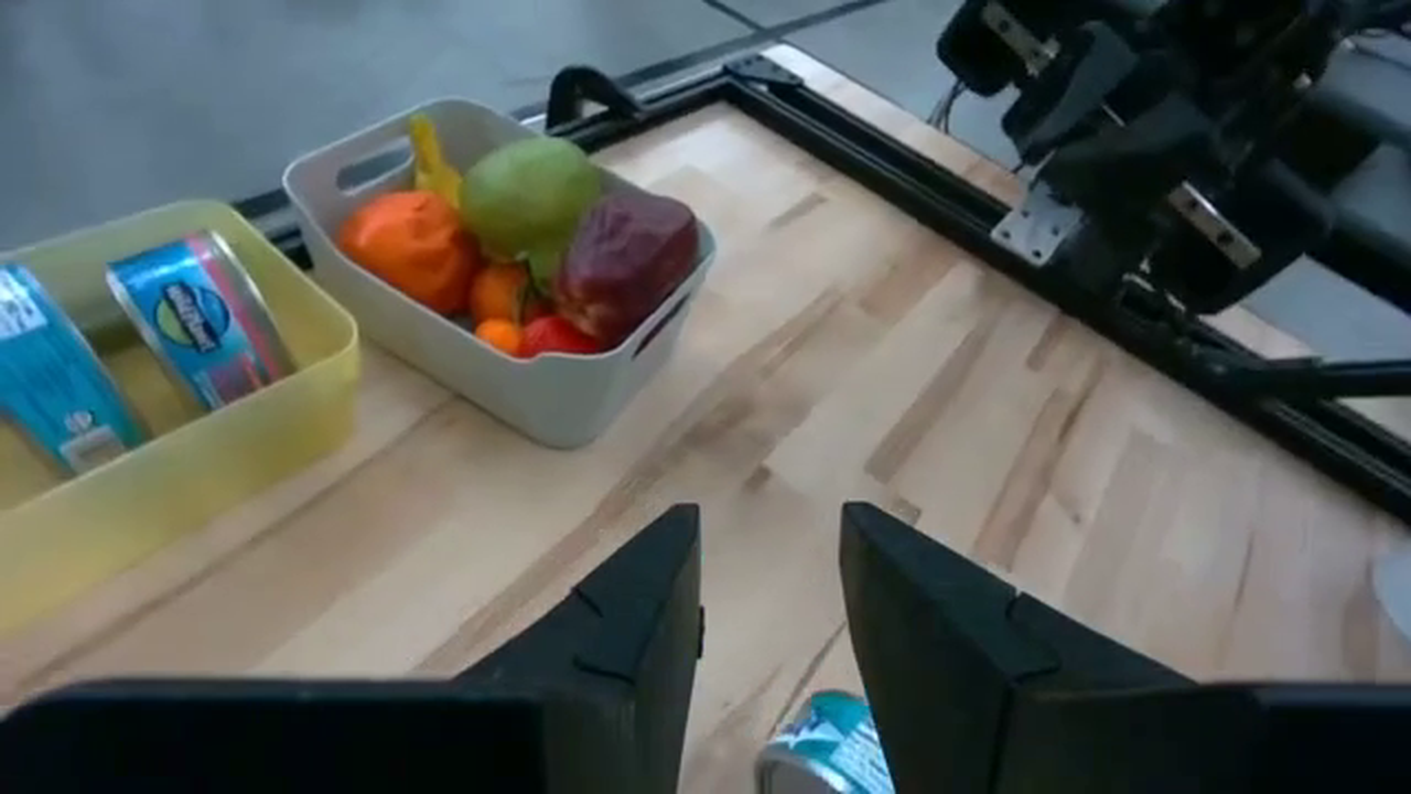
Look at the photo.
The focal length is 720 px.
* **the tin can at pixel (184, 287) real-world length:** 6.7 cm.
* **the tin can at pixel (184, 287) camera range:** 28.4 cm.
